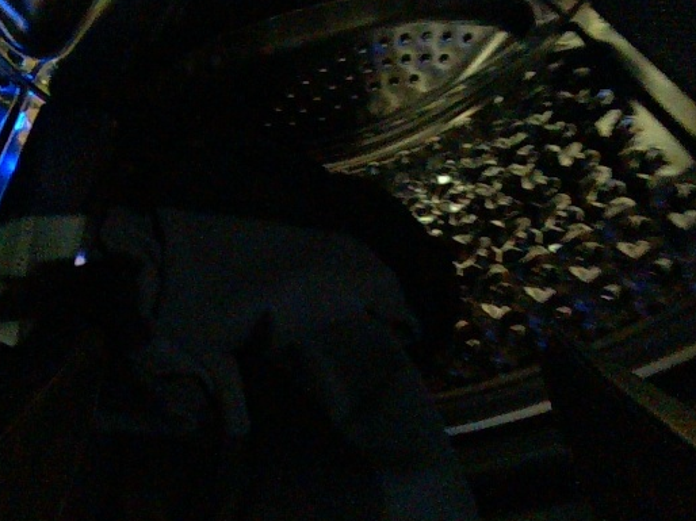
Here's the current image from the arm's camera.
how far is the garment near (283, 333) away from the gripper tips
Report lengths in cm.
15.8cm away.

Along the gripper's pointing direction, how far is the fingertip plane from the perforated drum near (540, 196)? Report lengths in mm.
Around 287mm to go.

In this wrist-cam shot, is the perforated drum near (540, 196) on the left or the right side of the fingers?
I'd say right.

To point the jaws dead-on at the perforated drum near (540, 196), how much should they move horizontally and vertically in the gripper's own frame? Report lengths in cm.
Move 19.4cm right and 10.3cm down.

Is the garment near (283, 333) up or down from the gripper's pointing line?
Go down.

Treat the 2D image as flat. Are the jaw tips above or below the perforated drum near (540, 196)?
The jaw tips appear below the perforated drum near (540, 196) in the 2D image.

